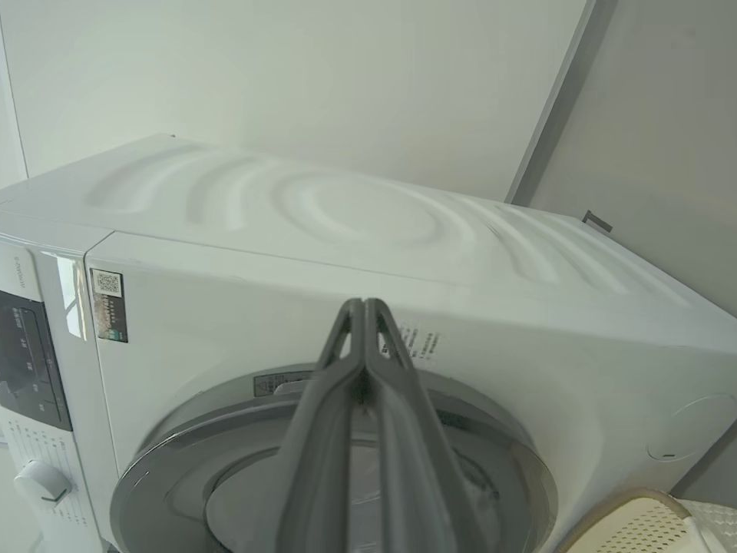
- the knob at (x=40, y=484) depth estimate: 358 mm
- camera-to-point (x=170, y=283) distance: 291 mm
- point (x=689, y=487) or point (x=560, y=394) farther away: Point (x=689, y=487)
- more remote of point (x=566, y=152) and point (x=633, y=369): Point (x=566, y=152)
